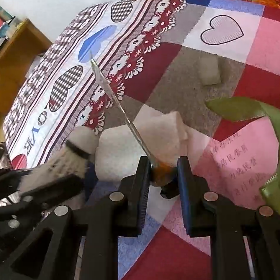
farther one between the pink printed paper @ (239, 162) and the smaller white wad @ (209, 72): the smaller white wad
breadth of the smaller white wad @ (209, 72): 2.0 cm
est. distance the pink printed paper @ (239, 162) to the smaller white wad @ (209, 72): 9.1 cm
